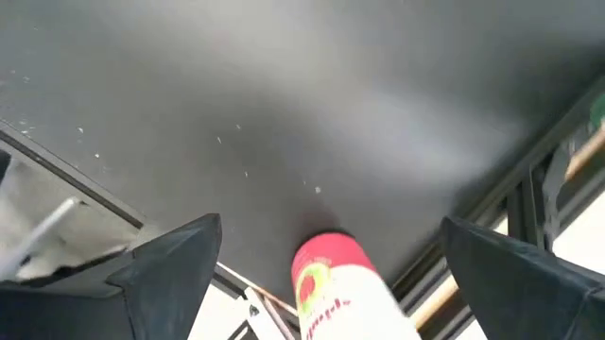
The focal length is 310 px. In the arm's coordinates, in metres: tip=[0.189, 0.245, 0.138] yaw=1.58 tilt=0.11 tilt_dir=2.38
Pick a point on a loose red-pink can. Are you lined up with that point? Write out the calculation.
Loose red-pink can: pixel (333, 284)
Going straight down, the gripper lands at: (302, 143)
Offset right in the picture ≈ 0.014 m
Offset up in the picture ≈ -0.079 m
Picture right, in the arm's axes = (cos(yaw), sin(yaw)) = (cos(1.58), sin(1.58)) = (-0.009, 1.000)
Picture up, in the arm's axes = (-sin(yaw), cos(yaw)) = (-1.000, -0.009)
Move = offset right × picture right + offset up × picture up = 0.014 × (-0.009, 1.000) + (-0.079) × (-1.000, -0.009) = (0.079, 0.015) m
Target = tip + move = (0.189, 0.245) + (0.079, 0.015) = (0.268, 0.260) m
Length of the move = √(0.079² + 0.015²) = 0.080 m
Lined up (within 0.02 m)? 0.080 ≥ 0.02, so no
